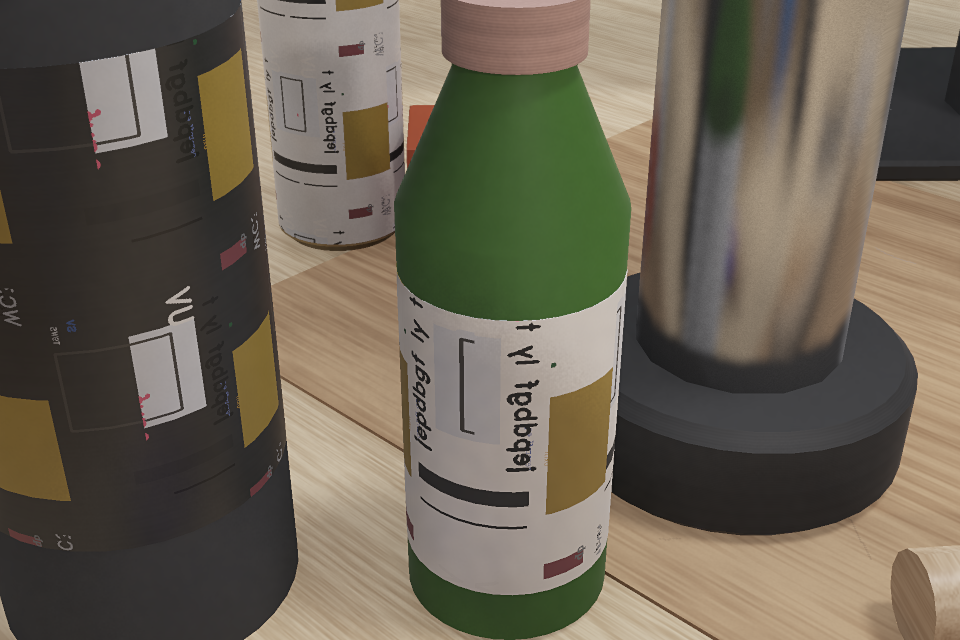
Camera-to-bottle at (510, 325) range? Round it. 10 inches or so.
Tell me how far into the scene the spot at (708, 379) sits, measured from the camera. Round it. The depth is 13 inches.
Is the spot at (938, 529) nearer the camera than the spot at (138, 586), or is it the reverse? Going with the spot at (138, 586).
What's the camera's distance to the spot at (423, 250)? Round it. Looks like 10 inches.
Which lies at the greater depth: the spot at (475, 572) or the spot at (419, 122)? Looks like the spot at (419, 122).
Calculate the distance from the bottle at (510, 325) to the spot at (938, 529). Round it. The distance is about 6 inches.
